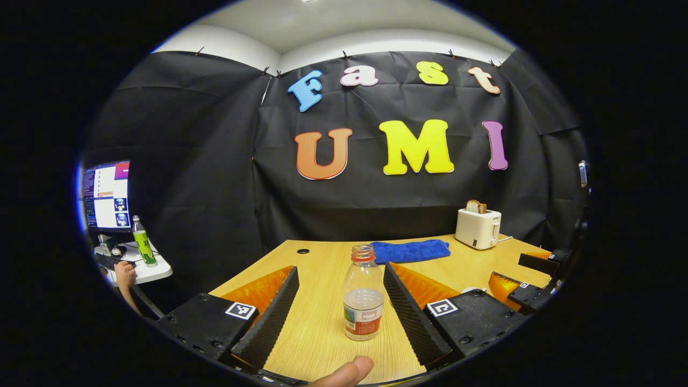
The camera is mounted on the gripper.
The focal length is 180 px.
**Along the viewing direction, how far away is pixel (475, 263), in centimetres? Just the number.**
40.2

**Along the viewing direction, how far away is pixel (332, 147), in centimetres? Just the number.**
77.9

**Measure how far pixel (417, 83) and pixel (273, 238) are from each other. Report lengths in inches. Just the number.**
50.0

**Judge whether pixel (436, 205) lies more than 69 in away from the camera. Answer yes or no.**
no

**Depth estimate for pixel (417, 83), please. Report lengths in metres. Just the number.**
0.698

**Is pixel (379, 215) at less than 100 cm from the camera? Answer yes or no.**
yes

